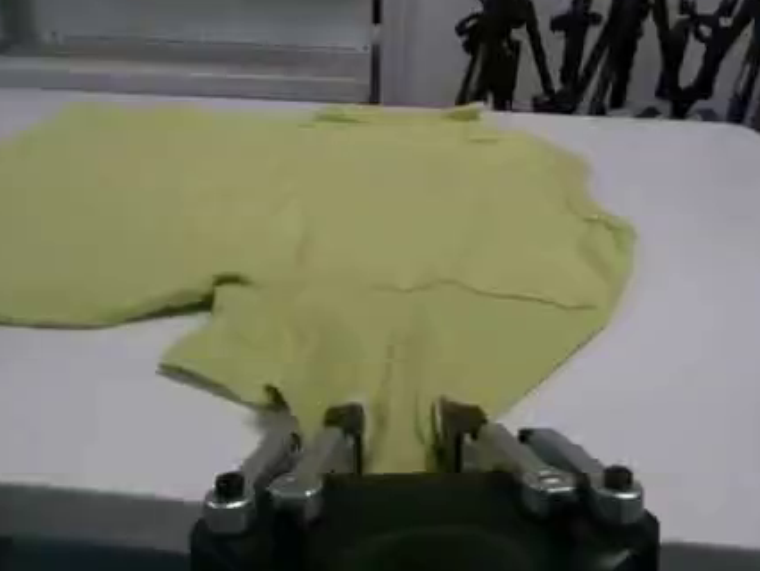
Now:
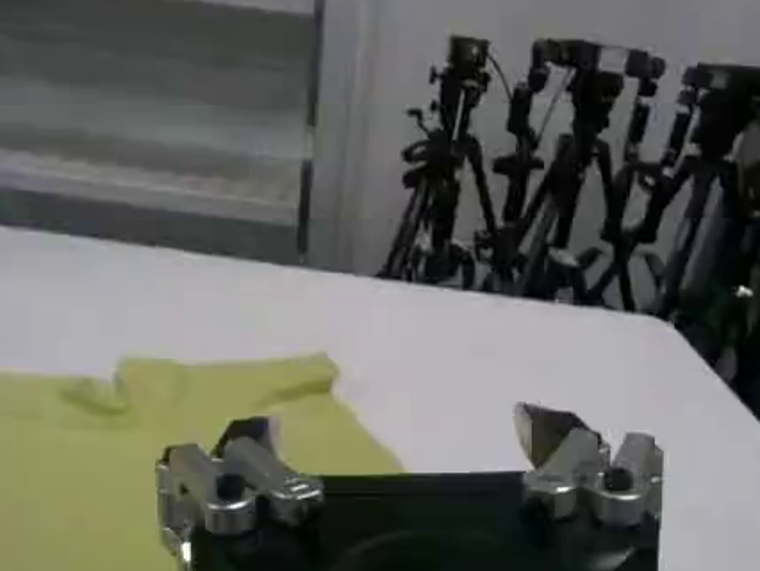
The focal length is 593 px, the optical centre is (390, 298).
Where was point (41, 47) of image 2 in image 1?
out of view
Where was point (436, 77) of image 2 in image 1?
out of view
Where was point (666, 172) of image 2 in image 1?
[722, 22]
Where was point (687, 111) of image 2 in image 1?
out of view
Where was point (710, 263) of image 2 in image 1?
out of view
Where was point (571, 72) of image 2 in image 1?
out of view
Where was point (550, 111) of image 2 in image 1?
out of view
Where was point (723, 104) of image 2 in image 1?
out of view
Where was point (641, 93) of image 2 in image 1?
out of view
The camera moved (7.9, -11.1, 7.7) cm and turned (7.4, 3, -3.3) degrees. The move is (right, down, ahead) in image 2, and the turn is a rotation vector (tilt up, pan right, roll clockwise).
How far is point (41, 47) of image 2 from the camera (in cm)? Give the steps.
Match in image 1: out of view, so can't triangulate
Depth by eye ≈ 136.4 cm
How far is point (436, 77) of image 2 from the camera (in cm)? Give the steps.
Match in image 1: out of view, so can't triangulate
Depth by eye ≈ 117.6 cm
